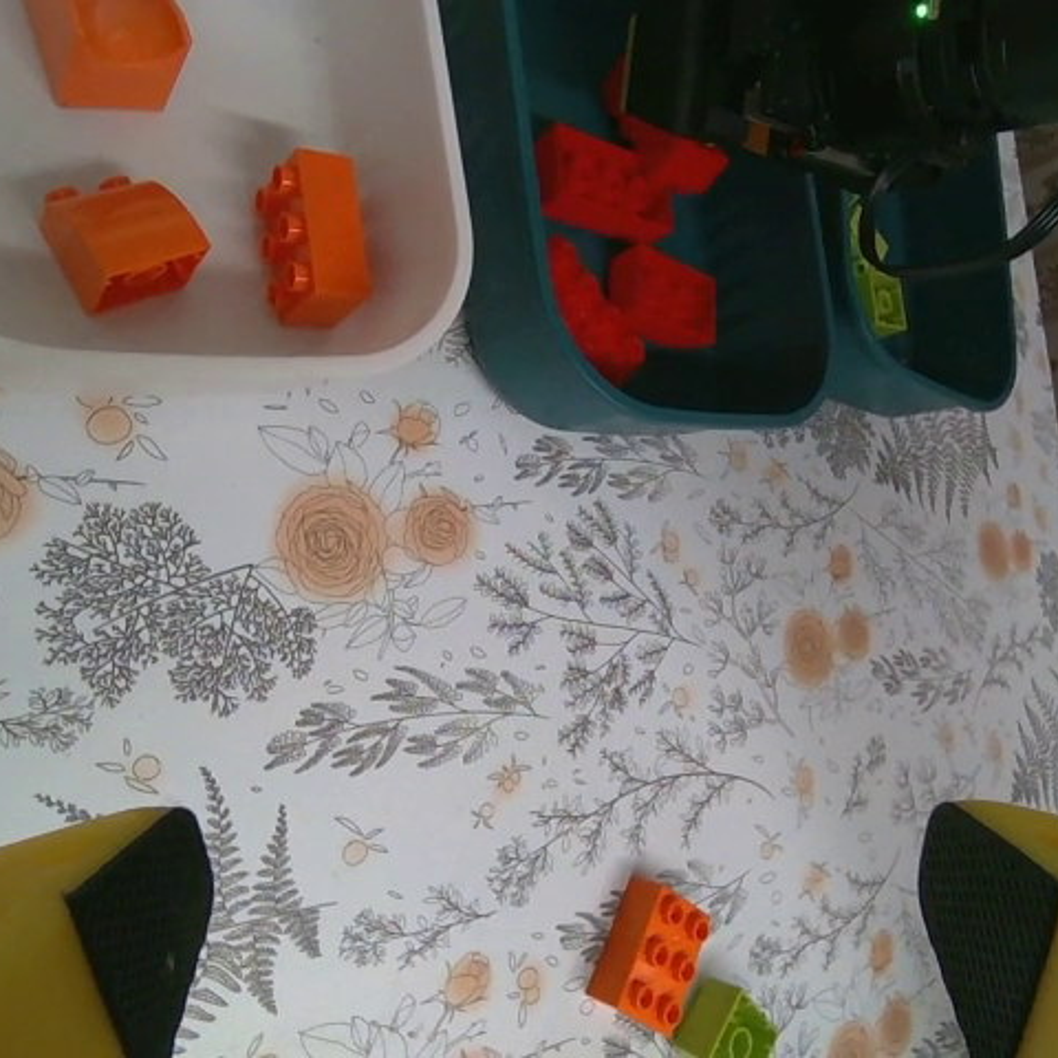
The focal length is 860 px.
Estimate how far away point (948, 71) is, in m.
0.248
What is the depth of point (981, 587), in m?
0.556
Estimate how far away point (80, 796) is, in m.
0.238
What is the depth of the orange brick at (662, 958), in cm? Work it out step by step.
Real size ≈ 3.9 cm
Edges: (607, 938), (698, 972)
Size in the image = √((698 - 607)² + (972 - 938)²) = 97 px
Distance from the camera = focal length × real size / size in the image = 860 × 3.9 / 97 = 34.6 cm
